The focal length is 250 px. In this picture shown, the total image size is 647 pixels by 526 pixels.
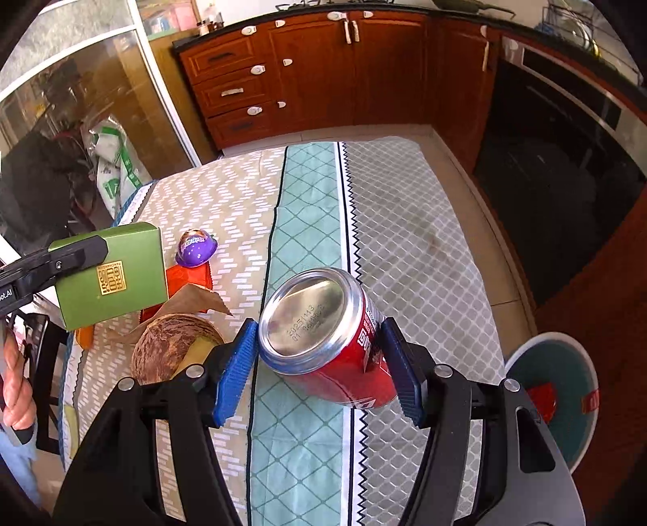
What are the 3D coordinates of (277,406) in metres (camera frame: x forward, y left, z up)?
(0.179, 0.035, -0.121)

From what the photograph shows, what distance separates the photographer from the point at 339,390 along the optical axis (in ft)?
0.36

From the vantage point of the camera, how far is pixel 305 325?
105 mm

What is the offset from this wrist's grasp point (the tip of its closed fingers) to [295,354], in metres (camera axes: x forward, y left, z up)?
(-0.036, 0.011, -0.001)

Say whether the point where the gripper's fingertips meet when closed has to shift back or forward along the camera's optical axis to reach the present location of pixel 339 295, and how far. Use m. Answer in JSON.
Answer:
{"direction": "back", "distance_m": 0.024}

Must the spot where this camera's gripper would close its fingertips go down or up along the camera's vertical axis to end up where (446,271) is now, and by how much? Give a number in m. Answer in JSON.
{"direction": "up", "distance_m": 0.026}

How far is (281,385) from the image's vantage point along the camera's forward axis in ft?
0.62

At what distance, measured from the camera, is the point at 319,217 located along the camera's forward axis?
0.933 ft

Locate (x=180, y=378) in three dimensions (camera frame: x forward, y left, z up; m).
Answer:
(0.068, 0.048, -0.040)

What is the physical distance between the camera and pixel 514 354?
0.21m

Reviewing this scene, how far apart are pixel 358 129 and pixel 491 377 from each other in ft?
4.36

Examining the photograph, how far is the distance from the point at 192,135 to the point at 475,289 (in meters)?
1.37

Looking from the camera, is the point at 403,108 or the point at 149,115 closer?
the point at 149,115

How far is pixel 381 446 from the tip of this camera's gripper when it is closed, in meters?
0.12

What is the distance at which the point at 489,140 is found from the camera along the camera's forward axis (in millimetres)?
664

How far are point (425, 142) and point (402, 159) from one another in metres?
1.05

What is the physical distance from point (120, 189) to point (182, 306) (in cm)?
99.8

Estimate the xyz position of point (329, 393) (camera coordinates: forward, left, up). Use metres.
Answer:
(0.112, -0.005, -0.066)

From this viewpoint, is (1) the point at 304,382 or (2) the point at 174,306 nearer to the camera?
(1) the point at 304,382

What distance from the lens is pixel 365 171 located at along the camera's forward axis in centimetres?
32.5

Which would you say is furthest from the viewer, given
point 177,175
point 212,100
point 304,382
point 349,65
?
point 212,100

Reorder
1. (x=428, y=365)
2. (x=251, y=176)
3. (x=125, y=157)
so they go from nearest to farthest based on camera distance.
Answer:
(x=428, y=365)
(x=251, y=176)
(x=125, y=157)

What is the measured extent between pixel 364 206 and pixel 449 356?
18.9cm

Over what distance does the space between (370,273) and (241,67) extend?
4.022 ft

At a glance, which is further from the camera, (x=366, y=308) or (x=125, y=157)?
(x=125, y=157)

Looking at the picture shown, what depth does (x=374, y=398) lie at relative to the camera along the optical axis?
0.418 feet

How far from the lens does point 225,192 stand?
34.5 centimetres
